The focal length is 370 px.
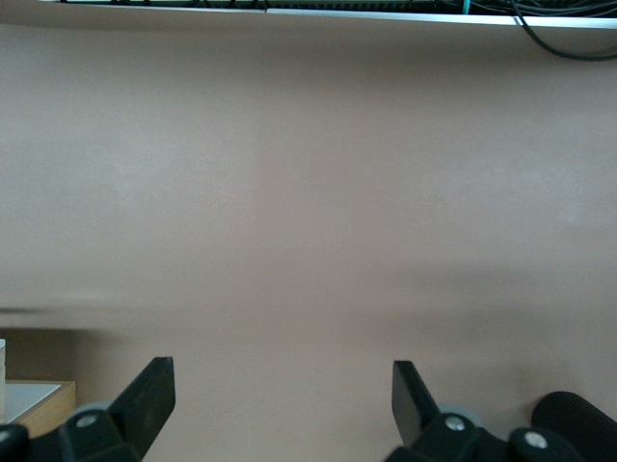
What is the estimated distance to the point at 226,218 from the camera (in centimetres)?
54.4

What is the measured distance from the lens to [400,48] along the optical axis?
1.725 ft

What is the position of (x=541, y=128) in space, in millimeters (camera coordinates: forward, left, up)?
(534, -333, 151)

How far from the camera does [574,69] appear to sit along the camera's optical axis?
52.8 centimetres

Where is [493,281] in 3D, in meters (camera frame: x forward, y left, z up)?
(0.551, -0.271, -0.073)

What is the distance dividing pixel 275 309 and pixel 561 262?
1.414ft

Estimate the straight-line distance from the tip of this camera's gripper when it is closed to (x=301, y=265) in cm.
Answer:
38.6

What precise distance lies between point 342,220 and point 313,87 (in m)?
0.196

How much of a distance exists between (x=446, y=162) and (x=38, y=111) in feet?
1.949

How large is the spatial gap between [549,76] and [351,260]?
0.387m

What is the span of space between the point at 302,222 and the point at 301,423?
1.014 feet

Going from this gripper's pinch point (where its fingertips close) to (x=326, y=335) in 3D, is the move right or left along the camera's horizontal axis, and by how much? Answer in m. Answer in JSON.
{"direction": "right", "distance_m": 0.034}

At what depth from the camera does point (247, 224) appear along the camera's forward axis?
545 mm

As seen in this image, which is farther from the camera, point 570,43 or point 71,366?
point 71,366

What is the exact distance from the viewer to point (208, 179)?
54.0 centimetres

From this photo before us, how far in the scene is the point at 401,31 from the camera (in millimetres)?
523

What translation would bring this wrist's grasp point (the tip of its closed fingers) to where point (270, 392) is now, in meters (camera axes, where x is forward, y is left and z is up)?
(0.400, 0.051, -0.183)

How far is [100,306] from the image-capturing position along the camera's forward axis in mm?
554

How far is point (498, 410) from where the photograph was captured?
0.569m

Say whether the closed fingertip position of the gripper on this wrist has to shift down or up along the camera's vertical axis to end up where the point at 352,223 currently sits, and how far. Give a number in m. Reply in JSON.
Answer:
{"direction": "up", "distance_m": 0.072}

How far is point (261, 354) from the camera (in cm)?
56.0

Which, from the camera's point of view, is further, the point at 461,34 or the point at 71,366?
the point at 71,366

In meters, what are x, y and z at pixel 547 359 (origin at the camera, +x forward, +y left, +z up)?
(0.562, -0.359, -0.194)

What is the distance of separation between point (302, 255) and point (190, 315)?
0.190 meters
